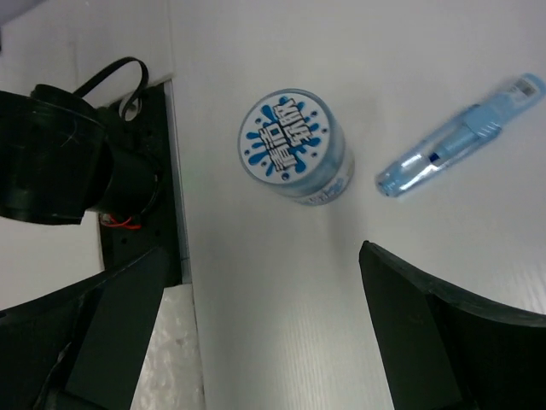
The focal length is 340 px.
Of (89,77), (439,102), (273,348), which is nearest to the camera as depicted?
(439,102)

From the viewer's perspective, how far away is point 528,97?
8.40 inches

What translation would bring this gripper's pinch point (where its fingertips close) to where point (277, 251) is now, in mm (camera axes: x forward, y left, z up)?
(125, -8, -17)

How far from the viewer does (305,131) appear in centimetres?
20.2

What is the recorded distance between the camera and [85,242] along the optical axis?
0.361 metres

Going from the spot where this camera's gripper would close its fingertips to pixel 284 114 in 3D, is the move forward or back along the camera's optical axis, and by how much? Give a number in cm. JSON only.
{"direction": "forward", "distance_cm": 6.0}

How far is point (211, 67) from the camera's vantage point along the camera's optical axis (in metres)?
0.331

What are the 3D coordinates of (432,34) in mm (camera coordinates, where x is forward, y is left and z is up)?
(249, -117, 129)

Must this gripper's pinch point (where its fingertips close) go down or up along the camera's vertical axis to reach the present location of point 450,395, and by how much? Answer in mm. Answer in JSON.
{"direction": "down", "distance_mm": 22}

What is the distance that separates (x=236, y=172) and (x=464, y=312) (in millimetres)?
246

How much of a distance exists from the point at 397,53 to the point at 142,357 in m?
0.262

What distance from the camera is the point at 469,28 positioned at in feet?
0.783

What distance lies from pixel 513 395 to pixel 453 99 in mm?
226

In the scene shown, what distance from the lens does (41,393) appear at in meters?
0.071

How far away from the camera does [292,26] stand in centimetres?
30.0

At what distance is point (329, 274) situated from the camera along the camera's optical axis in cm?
25.5

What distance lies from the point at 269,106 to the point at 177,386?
24.3 centimetres

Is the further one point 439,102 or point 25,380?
point 439,102

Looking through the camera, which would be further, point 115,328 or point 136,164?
point 136,164

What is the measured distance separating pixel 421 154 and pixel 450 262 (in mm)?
77

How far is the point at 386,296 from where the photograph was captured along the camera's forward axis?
11.6 centimetres

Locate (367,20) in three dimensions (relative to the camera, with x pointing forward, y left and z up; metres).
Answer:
(0.271, -0.075, 0.151)

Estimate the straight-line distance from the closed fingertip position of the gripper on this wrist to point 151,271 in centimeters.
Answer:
4.7

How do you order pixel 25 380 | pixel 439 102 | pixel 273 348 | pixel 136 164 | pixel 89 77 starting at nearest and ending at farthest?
1. pixel 25 380
2. pixel 439 102
3. pixel 273 348
4. pixel 136 164
5. pixel 89 77

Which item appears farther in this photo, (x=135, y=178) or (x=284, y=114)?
(x=135, y=178)

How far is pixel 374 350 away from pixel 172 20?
1.224 feet

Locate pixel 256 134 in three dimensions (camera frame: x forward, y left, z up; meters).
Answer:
(0.215, 0.012, 0.046)
